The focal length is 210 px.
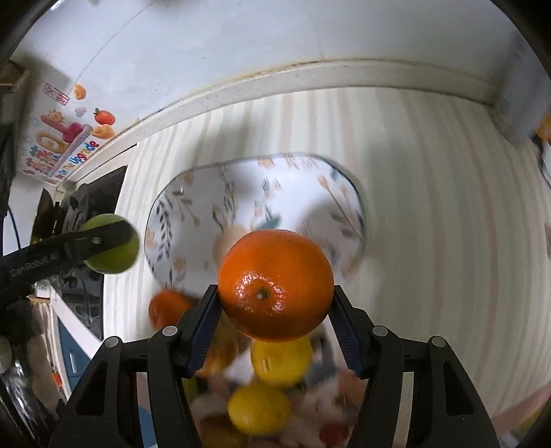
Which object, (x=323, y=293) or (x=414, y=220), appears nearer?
(x=323, y=293)

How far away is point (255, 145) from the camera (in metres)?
0.27

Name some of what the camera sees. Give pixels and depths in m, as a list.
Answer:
- green apple [119, 260]: 0.137 m

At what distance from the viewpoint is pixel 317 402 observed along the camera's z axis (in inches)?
6.81

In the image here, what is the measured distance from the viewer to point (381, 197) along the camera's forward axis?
0.661ft

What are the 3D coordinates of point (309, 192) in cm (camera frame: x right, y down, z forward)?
(3.7, -4.4, 21.9)

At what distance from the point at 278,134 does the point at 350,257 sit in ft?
0.60

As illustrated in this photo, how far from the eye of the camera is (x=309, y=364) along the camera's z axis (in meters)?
0.16

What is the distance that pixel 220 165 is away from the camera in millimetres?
245

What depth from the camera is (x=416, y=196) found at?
18.9cm

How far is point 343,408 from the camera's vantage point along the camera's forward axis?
0.532 feet

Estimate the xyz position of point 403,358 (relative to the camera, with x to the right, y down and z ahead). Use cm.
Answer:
(4.2, 4.0, 5.1)

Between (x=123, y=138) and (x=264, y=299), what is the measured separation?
0.52 metres

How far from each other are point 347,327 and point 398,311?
0.14m

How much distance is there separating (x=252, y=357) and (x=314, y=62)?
0.36m

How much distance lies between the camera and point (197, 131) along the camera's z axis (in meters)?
0.32

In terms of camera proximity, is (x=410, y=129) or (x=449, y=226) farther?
(x=410, y=129)

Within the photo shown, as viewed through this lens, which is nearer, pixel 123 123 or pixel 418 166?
pixel 418 166
